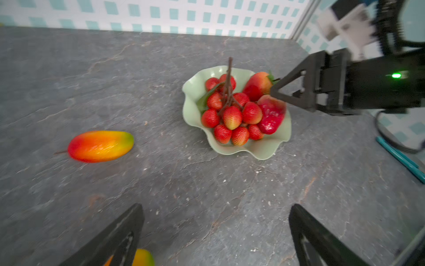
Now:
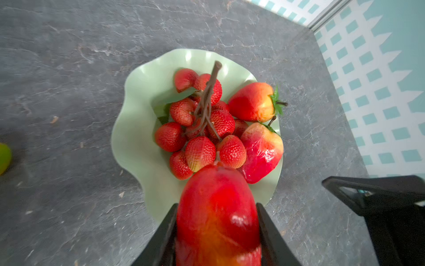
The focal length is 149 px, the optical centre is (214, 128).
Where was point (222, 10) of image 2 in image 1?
[221, 46]
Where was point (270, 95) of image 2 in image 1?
[267, 76]
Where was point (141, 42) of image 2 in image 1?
[178, 76]
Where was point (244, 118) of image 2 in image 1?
[255, 98]
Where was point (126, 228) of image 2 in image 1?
[197, 176]
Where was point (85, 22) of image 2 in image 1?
[148, 74]
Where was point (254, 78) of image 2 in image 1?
[254, 73]
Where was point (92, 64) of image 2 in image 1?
[157, 93]
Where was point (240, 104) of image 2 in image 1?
[249, 89]
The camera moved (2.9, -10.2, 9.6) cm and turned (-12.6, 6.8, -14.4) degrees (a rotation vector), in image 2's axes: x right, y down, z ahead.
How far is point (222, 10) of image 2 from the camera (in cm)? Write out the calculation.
In image 1: (221, 46)
Lens distortion: small, but non-square pixels can throw off triangulation
Depth by eye ≈ 36.8 cm
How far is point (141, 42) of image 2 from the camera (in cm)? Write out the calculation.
In image 1: (178, 76)
Lens distortion: small, but non-square pixels can throw off triangulation
Depth by eye ≈ 24.8 cm
